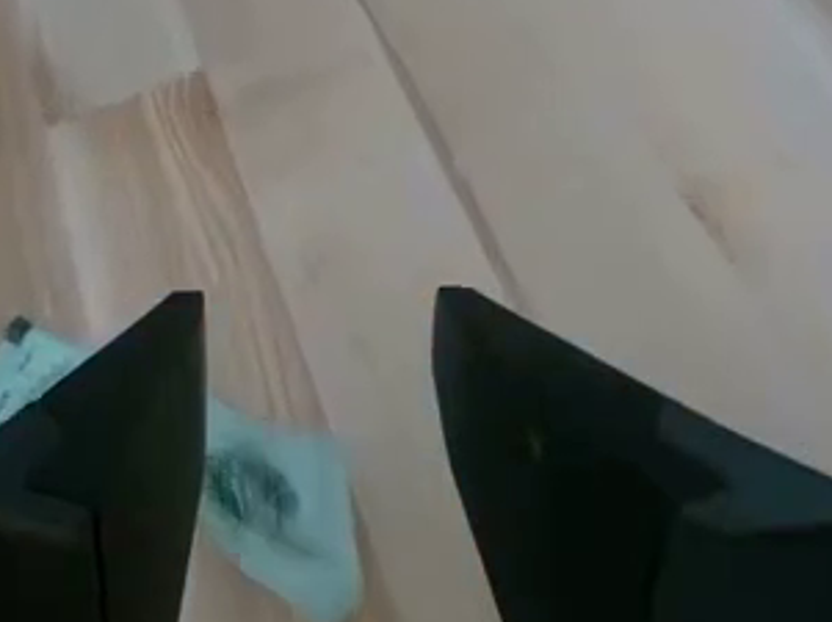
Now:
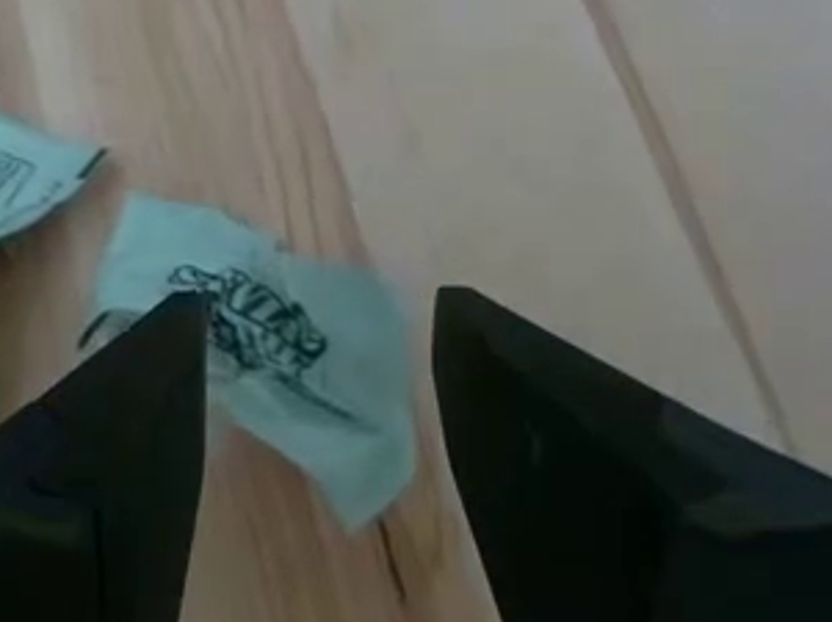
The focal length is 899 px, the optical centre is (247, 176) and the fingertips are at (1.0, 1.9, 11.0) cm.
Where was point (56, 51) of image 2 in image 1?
[99, 288]
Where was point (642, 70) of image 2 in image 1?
[518, 279]
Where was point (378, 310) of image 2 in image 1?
[335, 469]
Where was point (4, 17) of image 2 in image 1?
[60, 264]
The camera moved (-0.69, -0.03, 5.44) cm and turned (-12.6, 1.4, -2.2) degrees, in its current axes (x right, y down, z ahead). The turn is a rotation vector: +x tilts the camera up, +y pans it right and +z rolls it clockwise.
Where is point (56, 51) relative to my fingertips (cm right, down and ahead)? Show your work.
In image 1: (99, 288)
Lens distortion: small
With the camera's turn undone = (99, 288) rotated by (12.6, -1.4, 2.2) degrees = (76, 83)
Shift in y = 83 - 51 = 32 px
Pixels from centre = 83 - 176 = -93 px
Depth = (focal length * move down - pixels from centre * move ahead) / shift = (899 * (-0.03) - (-93) * 5.44) / 32 = (-26.97 - (-505.92)) / 32 = 478.95 / 32 = 15.0 cm
Right of the camera = (x - centre x) * depth / focal length = (56 - 247) * 15.0 / 899 = -3.2 cm
Down from the camera = (y - centre y) * depth / focal length = (51 - 176) * 15.0 / 899 = -2.1 cm
Offset = (right, down, depth) - fingertips = (-3.2, -2.1, 15.0) - (1.0, 1.9, 11.0) = (-4.2, -4.0, 4.0) cm
Would the fingertips close on that exact spot? no
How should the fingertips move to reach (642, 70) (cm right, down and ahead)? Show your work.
In image 1: (518, 279)
Lens distortion: small
With the camera's turn undone = (518, 279) rotated by (12.6, -1.4, 2.2) degrees = (493, 90)
Shift in x = 493 - 642 = -149 px
Pixels from centre = 493 - 247 = 246 px
Depth = (focal length * move right - pixels from centre * move ahead) / shift = (899 * (-0.69) - 246 * 5.44) / (-149) = (-620.31 - 1338.24) / (-149) = -1958.55 / (-149) = 13.1 cm
Right of the camera = (x - centre x) * depth / focal length = (642 - 247) * 13.1 / 899 = 5.8 cm
Down from the camera = (y - centre y) * depth / focal length = (70 - 176) * 13.1 / 899 = -1.5 cm
Offset = (right, down, depth) - fingertips = (5.8, -1.5, 13.1) - (1.0, 1.9, 11.0) = (4.8, -3.4, 2.1) cm
Would the fingertips close on that exact spot? no
